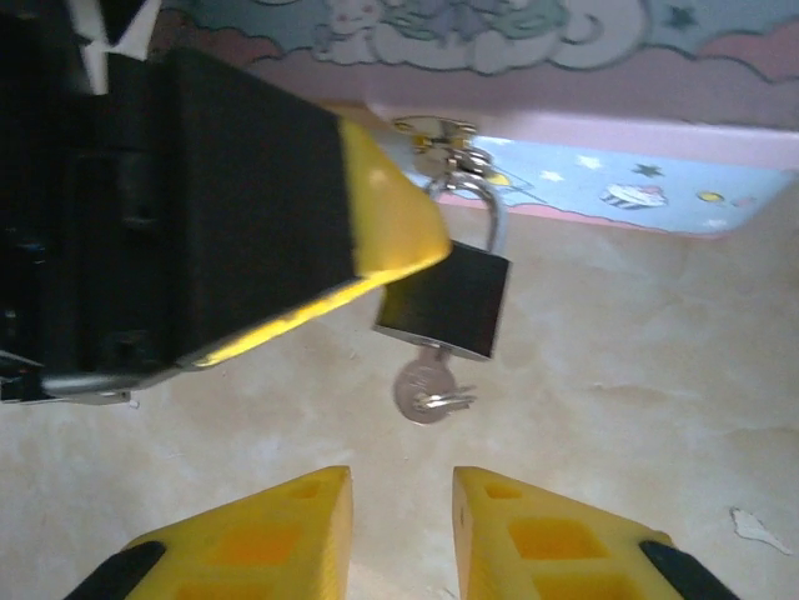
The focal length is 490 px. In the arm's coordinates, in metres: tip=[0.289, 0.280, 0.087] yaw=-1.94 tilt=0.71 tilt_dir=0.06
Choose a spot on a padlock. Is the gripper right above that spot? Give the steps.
Padlock: at (445, 306)
Going straight down, the gripper lands at: (479, 450)
Error right in the image ≈ 0.003 m
Error up in the image ≈ 0.040 m
Image right, in the arm's axes = (cos(yaw), sin(yaw)) = (cos(-1.94), sin(-1.94)) = (-0.361, -0.933)
Image up, in the arm's axes = (-sin(yaw), cos(yaw)) = (0.933, -0.361)
Move = error right · image right + error up · image up = 0.003 · (-0.361, -0.933) + 0.040 · (0.933, -0.361) = (0.036, -0.017) m
New position = tip + move = (0.289, 0.280) + (0.036, -0.017) = (0.325, 0.263) m
Distance to move = √(0.036² + (-0.017)²) = 0.040 m
Lined up (within 0.02 m)? 0.040 ≥ 0.02, so no
